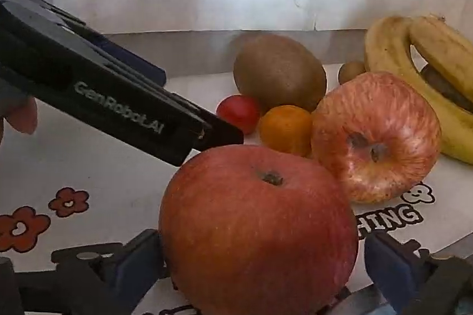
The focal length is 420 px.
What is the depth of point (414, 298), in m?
0.074
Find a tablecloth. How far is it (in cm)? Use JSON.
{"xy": [104, 176], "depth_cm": 21.2}
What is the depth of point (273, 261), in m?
0.113
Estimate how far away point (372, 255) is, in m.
0.118
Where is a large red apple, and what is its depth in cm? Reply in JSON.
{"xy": [260, 238], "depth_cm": 11.3}
